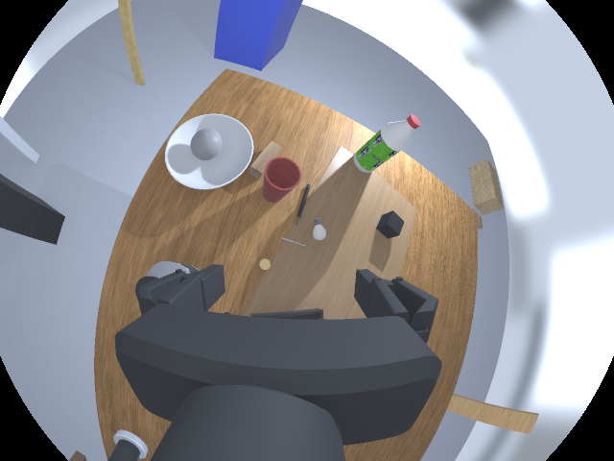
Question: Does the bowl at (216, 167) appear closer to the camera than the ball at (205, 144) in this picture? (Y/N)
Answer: N

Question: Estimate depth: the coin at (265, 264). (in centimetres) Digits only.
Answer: 38.9

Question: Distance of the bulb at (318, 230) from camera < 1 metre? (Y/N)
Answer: Y

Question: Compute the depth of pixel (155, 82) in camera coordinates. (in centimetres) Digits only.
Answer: 107.2

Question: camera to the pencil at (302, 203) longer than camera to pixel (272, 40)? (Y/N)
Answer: N

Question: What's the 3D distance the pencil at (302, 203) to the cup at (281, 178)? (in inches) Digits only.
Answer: 2.8

